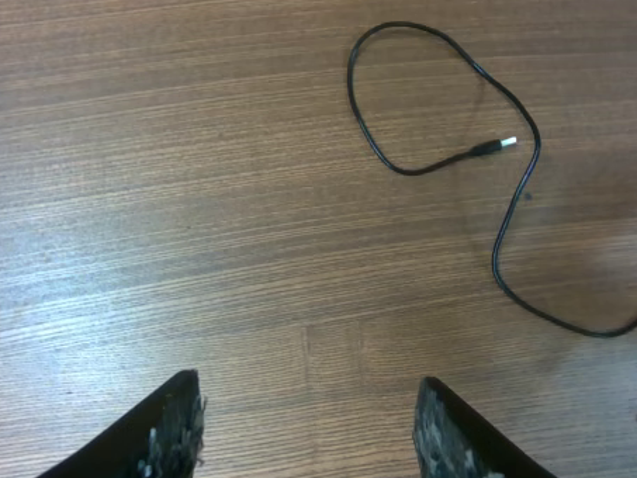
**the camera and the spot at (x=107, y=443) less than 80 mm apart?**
yes

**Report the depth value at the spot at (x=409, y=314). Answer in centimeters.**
31 cm

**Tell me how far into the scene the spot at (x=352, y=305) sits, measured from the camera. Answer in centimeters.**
31 cm

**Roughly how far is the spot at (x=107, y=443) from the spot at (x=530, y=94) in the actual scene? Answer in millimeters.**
367 mm

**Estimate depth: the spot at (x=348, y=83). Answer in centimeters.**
34 cm

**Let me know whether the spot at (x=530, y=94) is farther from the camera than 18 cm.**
yes

